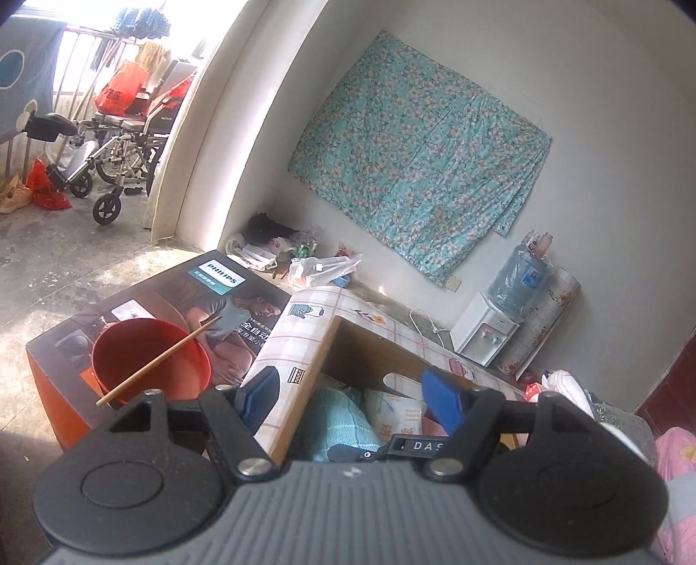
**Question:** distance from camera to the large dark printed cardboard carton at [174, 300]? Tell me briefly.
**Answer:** Looks like 2 feet.

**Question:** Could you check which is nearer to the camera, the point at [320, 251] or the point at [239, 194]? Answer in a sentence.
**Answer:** The point at [239, 194] is closest.

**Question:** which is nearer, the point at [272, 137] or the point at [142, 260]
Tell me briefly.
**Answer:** The point at [142, 260], it seems.

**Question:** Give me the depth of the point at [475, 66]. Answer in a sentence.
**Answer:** I'd estimate 5 feet.

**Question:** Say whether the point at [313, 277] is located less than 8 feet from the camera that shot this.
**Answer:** Yep.

